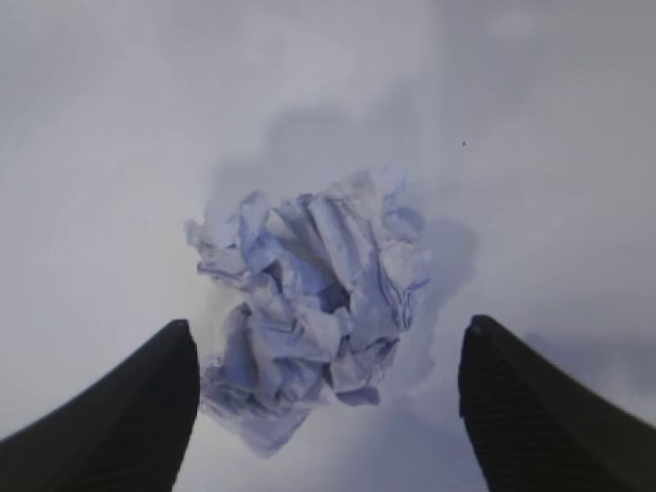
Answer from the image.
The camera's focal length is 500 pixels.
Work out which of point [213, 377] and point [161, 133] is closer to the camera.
point [213, 377]
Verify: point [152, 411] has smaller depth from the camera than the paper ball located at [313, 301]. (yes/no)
yes
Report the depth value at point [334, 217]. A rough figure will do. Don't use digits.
thirteen centimetres
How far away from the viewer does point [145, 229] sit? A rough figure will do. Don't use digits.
seventeen centimetres
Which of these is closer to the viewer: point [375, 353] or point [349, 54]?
point [375, 353]
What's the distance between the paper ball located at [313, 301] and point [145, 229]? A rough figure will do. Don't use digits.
seven centimetres
